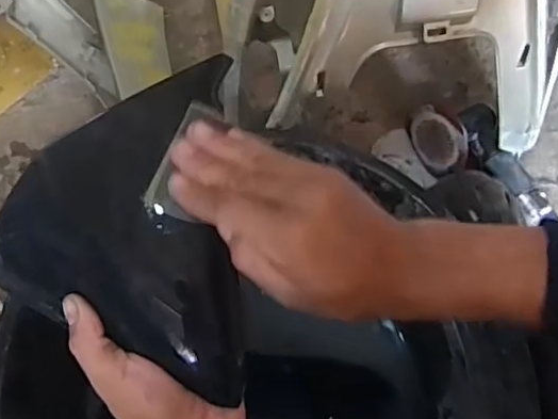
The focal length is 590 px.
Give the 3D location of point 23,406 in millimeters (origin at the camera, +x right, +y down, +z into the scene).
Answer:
(-230, 178, 521)

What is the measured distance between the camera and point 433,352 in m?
0.609

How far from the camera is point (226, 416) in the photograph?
0.346 metres

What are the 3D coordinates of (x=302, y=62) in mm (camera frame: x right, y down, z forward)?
(23, -142, 573)

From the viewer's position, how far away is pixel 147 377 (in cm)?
33.7

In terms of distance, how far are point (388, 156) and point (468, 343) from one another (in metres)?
0.305

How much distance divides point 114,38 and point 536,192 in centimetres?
57.2

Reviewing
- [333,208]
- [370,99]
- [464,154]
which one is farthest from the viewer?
[370,99]

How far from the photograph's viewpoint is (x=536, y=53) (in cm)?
60.4

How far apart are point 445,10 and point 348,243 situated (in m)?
0.318

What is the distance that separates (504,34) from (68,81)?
1.872 ft

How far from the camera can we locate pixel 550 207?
76.3 centimetres

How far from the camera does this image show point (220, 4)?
612 millimetres

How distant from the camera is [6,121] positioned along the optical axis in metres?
0.798

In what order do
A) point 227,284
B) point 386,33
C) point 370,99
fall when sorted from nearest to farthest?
point 227,284 < point 386,33 < point 370,99

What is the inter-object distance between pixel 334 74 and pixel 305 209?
11.75 inches

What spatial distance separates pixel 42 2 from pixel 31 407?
512 mm

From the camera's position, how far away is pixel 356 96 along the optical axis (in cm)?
82.3

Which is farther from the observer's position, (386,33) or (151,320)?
(386,33)

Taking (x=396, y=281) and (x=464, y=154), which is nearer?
(x=396, y=281)

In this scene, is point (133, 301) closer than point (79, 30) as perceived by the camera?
Yes

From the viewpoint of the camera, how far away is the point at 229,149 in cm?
34.7

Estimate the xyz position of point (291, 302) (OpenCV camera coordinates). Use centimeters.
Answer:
(0.6, 5.0, 32.1)
